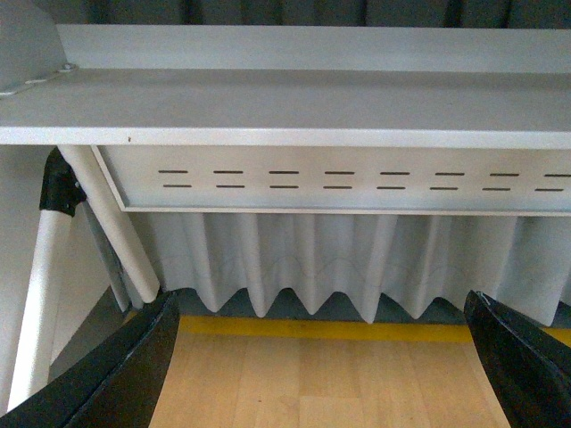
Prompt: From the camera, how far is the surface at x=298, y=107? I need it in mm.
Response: 424 mm.

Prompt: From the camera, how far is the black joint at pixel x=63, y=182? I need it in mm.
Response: 516 mm.

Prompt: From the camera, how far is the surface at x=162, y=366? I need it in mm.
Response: 89 mm.

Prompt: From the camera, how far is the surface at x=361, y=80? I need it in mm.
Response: 528 mm.

